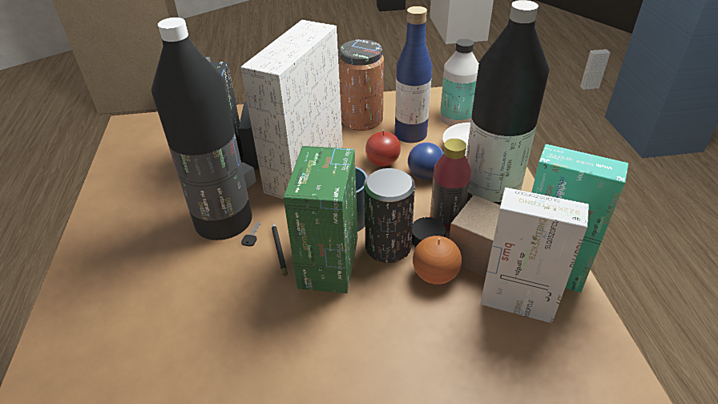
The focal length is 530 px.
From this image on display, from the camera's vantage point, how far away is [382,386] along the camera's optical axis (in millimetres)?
599

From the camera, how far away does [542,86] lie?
66.2cm

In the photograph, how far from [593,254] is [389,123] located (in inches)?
18.84

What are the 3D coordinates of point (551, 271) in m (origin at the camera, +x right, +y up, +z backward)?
(0.220, -0.079, -0.602)

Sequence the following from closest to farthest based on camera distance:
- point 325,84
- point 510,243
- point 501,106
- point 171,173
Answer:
point 510,243
point 501,106
point 325,84
point 171,173

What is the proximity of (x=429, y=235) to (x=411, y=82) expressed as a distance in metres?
0.275

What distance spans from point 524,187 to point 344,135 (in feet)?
1.097

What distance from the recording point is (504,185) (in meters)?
0.749

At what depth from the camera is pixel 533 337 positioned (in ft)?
2.108

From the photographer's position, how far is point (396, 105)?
929 mm

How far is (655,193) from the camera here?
214.0cm

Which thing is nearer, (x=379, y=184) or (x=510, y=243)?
(x=510, y=243)

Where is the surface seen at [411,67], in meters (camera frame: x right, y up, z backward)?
(0.086, 0.219, -0.861)

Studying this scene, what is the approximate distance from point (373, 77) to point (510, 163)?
31.2 cm

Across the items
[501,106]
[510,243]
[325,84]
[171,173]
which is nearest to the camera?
[510,243]

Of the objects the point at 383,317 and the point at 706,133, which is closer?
the point at 383,317

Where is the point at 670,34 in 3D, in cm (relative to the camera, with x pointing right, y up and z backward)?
(121.1, 65.0, -205.5)

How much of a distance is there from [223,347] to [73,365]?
0.177 metres

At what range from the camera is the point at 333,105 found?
87.2 cm

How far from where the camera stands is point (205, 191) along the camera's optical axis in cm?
71.8

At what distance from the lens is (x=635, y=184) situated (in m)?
2.184

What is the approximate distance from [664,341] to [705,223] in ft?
2.103

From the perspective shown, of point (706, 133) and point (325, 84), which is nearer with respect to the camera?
point (325, 84)
